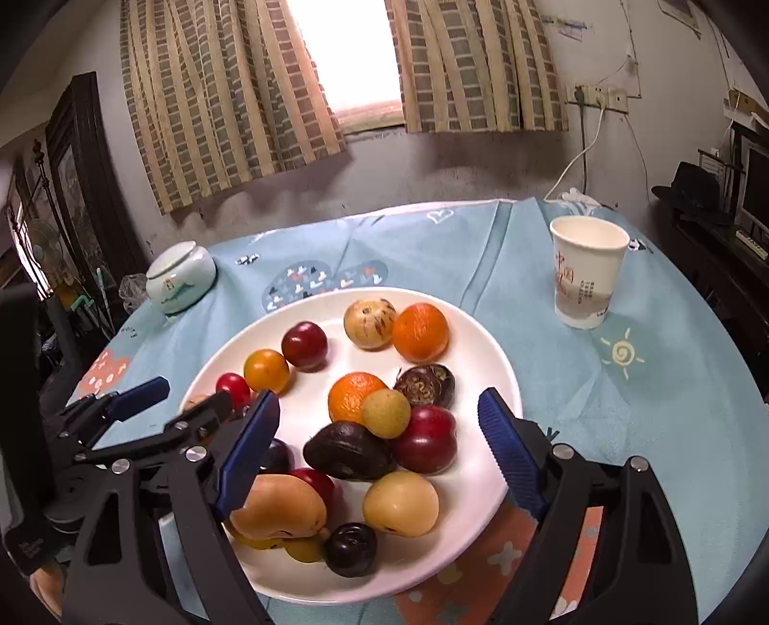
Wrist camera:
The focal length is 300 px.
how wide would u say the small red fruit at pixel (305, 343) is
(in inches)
Around 1.6 inches across.
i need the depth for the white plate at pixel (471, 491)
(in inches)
Around 5.3 inches.
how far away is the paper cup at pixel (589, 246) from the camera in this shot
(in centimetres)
Around 17.1 centimetres.
